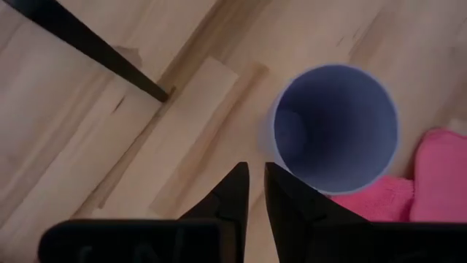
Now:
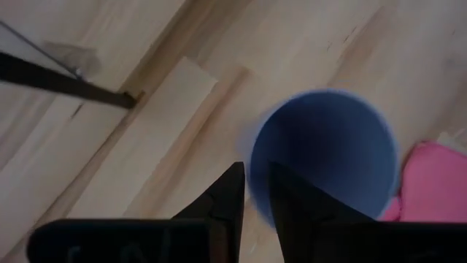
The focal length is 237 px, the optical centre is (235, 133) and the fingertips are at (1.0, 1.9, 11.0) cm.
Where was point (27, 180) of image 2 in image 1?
[76, 166]
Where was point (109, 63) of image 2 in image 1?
[149, 60]
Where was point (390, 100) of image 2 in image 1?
[398, 90]
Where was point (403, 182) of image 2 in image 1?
[415, 168]
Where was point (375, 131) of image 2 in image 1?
[383, 111]
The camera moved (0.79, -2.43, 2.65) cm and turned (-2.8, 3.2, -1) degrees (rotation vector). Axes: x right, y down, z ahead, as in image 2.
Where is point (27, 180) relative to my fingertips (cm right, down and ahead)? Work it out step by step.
In image 1: (76, 166)
Lens distortion: small
Without the rotation = (76, 166) rotated by (2.8, -3.2, 1) degrees = (57, 152)
Shift in x = 57 − 27 = 30 px
Pixels from centre = 57 − 235 = -178 px
Depth = (focal length × move right − pixels from centre × move ahead) ÷ shift = (237 × 0.79 − (-178) × 2.65) ÷ 30 = (187.23 − (-471.7)) ÷ 30 = 658.93 ÷ 30 = 22.0 cm
Right of the camera ≈ -19.6 cm
Down from the camera ≈ 4.4 cm
From the fingertips = (right, down, depth) − fingertips = (-19.6, 4.4, 22.0) − (1.0, 1.9, 11.0) = (-20.6, 2.5, 11.0) cm
Would the fingertips close on that exact spot? no
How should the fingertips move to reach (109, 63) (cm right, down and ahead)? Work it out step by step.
In image 1: (149, 60)
Lens distortion: small
Without the rotation = (149, 60) rotated by (2.8, -3.2, 1) degrees = (134, 44)
Shift in x = 134 − 109 = 25 px
Pixels from centre = 134 − 235 = -101 px
Depth = (focal length × move right − pixels from centre × move ahead) ÷ shift = (237 × 0.79 − (-101) × 2.65) ÷ 25 = (187.23 − (-267.65)) ÷ 25 = 454.88 ÷ 25 = 18.2 cm
Right of the camera = (x − centre x) × depth ÷ focal length = (109 − 235) × 18.2 ÷ 237 = -9.7 cm
Down from the camera = (y − centre y) × depth ÷ focal length = (63 − 133) × 18.2 ÷ 237 = -5.4 cm
From the fingertips = (right, down, depth) − fingertips = (-9.7, -5.4, 18.2) − (1.0, 1.9, 11.0) = (-10.7, -7.3, 7.2) cm
Would the fingertips close on that exact spot? no
